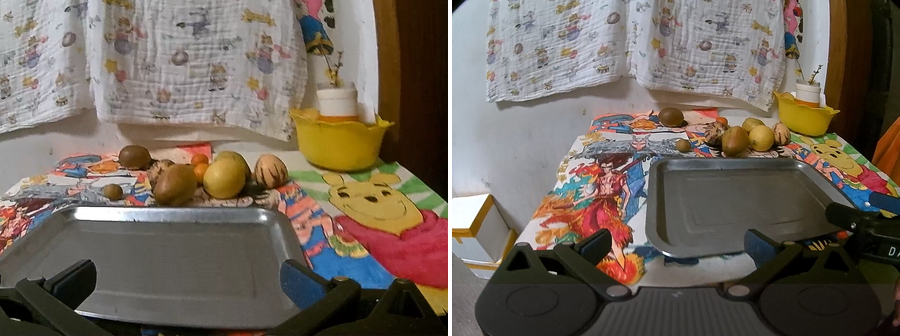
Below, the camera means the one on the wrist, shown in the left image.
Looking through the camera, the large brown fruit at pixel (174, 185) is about 15.3 inches away.
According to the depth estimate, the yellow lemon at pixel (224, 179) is 15.6 inches from the camera.
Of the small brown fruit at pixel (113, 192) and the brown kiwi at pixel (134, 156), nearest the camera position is the small brown fruit.
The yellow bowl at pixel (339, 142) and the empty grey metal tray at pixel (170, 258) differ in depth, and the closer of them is the empty grey metal tray.
